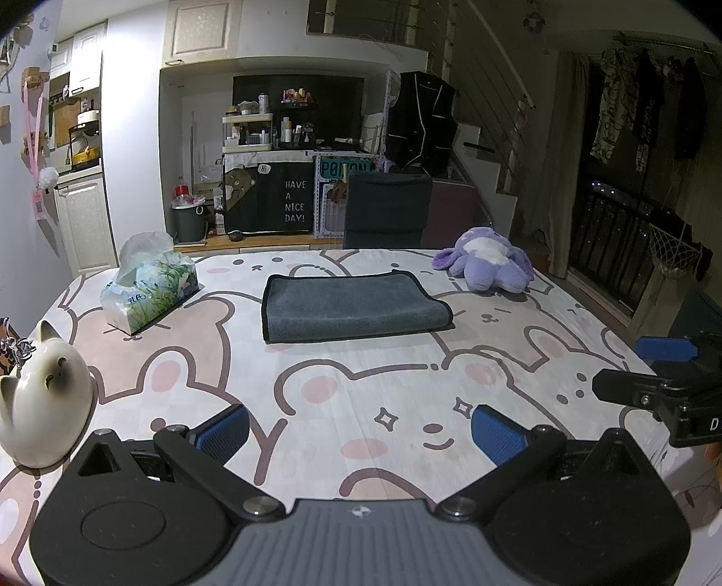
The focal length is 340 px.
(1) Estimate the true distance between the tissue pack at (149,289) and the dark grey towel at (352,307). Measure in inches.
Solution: 13.6 inches.
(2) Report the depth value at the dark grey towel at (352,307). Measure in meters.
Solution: 0.563 meters.
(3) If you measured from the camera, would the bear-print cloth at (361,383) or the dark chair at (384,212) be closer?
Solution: The bear-print cloth.
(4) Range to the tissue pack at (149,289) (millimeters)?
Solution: 472 millimeters.
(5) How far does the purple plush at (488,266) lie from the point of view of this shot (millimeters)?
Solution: 656 millimeters.
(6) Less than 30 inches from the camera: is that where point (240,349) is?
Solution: Yes.
